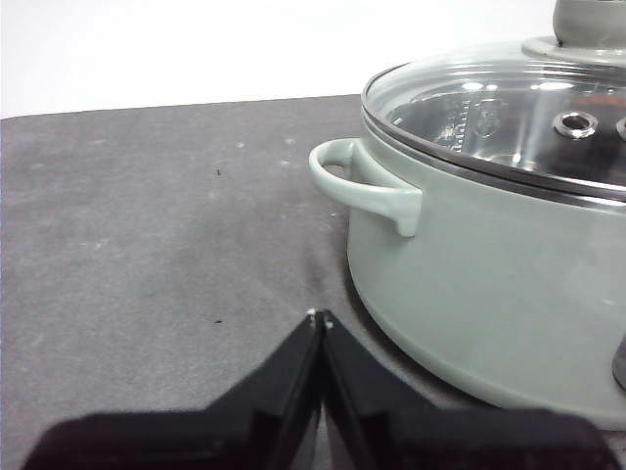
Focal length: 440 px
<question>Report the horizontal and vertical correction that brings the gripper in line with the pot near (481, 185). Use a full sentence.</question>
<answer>In the plane perpendicular to the gripper's axis, the tool must move to align with the pot near (481, 185) by 6.3 centimeters to the right and 2.9 centimeters up.</answer>
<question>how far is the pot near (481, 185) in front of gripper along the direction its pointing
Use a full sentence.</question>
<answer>Projected onto the approach axis, the distance from the fingertips to the pot near (481, 185) comes to 5.6 centimeters.</answer>
